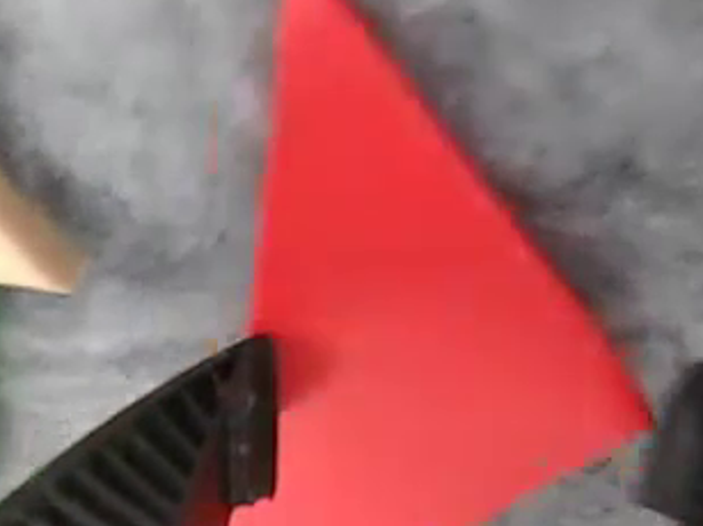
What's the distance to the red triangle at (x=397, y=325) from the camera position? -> 11.7 cm
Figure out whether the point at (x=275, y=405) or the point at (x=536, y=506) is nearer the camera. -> The point at (x=275, y=405)
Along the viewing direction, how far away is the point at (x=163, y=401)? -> 11.1 cm
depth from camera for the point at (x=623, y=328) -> 13.0 cm
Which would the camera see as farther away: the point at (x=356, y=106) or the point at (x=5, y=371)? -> The point at (x=5, y=371)
